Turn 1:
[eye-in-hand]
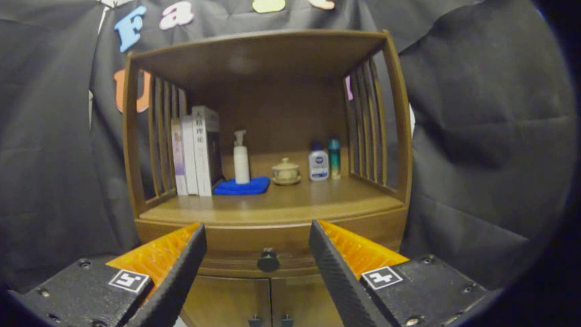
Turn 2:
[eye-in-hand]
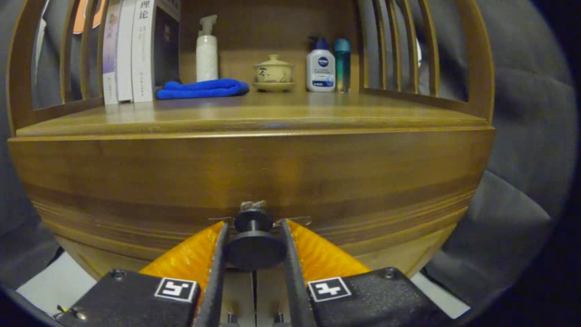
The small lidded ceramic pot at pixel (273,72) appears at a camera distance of 37.4 cm.
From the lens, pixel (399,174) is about 15.7 cm away.
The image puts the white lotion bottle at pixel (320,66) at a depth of 42.1 cm.
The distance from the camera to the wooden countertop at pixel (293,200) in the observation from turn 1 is 51.4 cm.
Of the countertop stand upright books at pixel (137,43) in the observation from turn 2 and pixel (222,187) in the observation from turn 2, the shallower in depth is pixel (222,187) in the observation from turn 2.
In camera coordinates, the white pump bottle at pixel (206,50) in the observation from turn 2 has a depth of 35.4 cm.
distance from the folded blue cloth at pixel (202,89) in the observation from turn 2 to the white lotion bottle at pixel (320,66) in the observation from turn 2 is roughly 25.8 cm
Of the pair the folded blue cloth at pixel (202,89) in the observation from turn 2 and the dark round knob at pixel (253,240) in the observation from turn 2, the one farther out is the folded blue cloth.
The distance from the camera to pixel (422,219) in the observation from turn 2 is 19.1 cm.
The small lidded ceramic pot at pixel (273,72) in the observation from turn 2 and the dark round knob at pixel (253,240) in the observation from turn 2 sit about 35.7 cm from each other.
